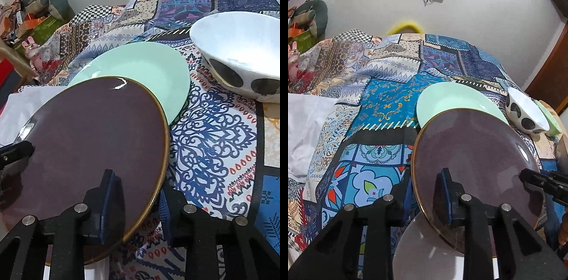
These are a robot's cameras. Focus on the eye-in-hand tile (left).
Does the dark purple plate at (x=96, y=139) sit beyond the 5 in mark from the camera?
Yes
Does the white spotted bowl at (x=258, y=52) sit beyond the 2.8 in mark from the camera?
Yes
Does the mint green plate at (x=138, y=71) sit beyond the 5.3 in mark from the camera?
Yes
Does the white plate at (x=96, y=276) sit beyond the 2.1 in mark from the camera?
Yes
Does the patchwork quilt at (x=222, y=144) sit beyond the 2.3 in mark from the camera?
Yes
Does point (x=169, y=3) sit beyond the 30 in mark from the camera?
No
